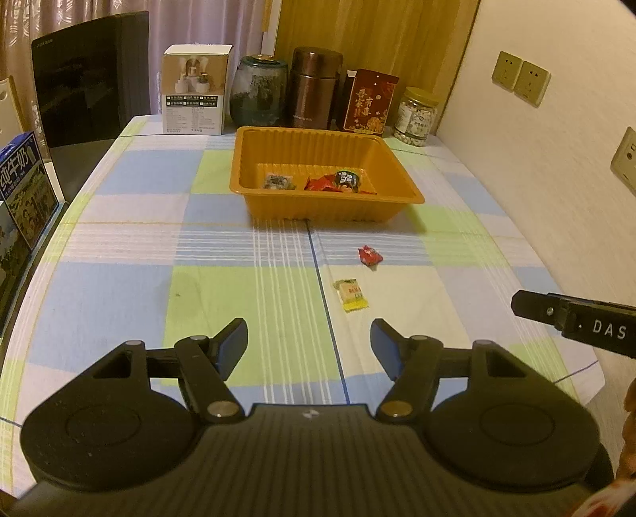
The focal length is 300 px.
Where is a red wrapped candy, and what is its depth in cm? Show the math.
Position in the image: (370, 255)
Edge pixels: (360, 247), (378, 265)
Apparent size = √((378 - 360)² + (265 - 247)²) = 25 px
Real size ≈ 3.3 cm
Depth = focal length × real size / apparent size = 300 × 3.3 / 25 = 39.6 cm
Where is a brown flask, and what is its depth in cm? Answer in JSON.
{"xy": [316, 88], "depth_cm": 56.7}
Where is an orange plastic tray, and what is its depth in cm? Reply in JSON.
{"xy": [398, 175], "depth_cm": 45.6}
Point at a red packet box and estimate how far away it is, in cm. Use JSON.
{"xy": [370, 103], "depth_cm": 61.6}
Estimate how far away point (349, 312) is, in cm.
33.0
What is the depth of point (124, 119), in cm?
65.7
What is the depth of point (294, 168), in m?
0.525
